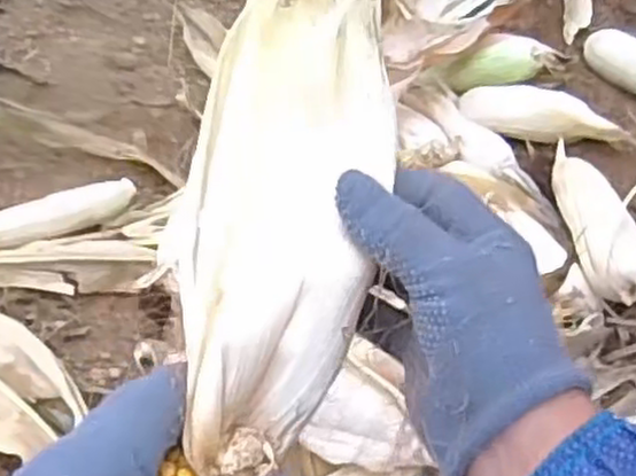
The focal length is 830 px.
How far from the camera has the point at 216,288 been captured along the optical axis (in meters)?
0.33

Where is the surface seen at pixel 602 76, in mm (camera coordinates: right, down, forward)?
(375, -213, 1047)

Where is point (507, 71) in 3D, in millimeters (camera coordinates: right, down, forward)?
(243, -212, 1028)

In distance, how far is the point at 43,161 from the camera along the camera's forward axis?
3.054ft

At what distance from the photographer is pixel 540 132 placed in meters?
0.98

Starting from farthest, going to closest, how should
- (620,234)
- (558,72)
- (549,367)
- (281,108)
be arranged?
(558,72) > (620,234) > (281,108) > (549,367)

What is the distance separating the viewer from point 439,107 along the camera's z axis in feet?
3.48

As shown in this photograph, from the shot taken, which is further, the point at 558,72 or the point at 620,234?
the point at 558,72

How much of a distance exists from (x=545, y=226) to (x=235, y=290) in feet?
2.02

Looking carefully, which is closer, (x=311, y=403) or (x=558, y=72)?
(x=311, y=403)

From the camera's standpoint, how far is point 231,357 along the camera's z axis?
0.32 metres

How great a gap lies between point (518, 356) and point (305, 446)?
0.51 metres

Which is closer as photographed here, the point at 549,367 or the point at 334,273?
the point at 549,367

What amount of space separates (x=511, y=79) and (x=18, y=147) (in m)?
0.58

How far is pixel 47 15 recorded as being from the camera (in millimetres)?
1101

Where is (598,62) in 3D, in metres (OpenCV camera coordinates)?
(0.372, -0.232, 1.053)

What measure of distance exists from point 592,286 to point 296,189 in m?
0.56

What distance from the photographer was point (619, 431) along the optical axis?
0.27 m

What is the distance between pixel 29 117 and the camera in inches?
34.75

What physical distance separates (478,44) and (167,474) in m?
0.85

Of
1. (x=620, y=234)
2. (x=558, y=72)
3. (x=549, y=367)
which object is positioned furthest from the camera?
(x=558, y=72)

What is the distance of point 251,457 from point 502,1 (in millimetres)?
1048

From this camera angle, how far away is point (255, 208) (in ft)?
1.10
